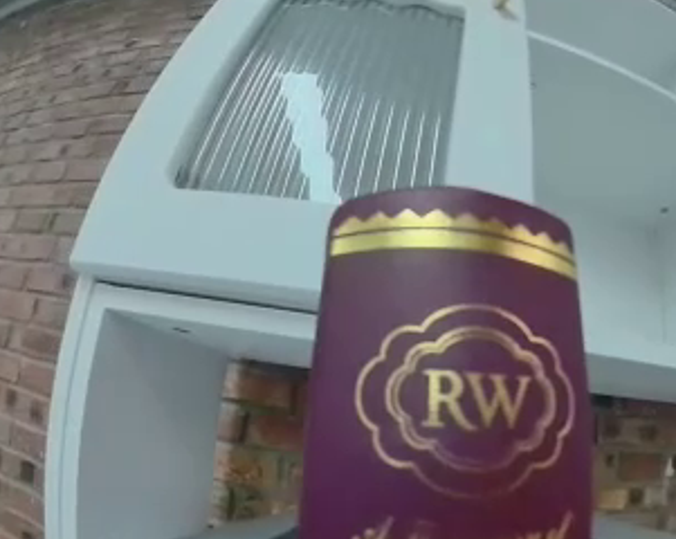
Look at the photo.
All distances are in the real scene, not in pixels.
* **point <165, 432> to point <203, 185> dist:** 8 inches
* **point <203, 185> camera range:** 9 inches
* **distance from camera to point <326, 59>:** 11 inches
* **point <638, 373> depth from viewpoint:** 8 inches
* **viewer distance to point <165, 432>:** 11 inches
* **Euclidean distance point <638, 373> to point <571, 72>:** 13 inches
* **depth at point <573, 180>:** 17 inches
